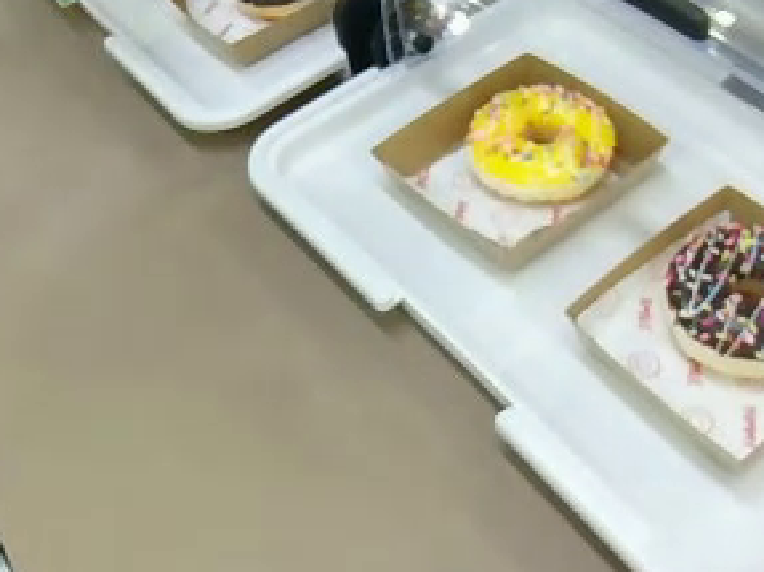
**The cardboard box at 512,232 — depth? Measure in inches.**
22.7 in.

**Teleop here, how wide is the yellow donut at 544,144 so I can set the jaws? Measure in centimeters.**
9.1 cm.

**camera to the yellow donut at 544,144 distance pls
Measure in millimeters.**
580 mm.

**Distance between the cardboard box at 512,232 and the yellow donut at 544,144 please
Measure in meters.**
0.062 m.

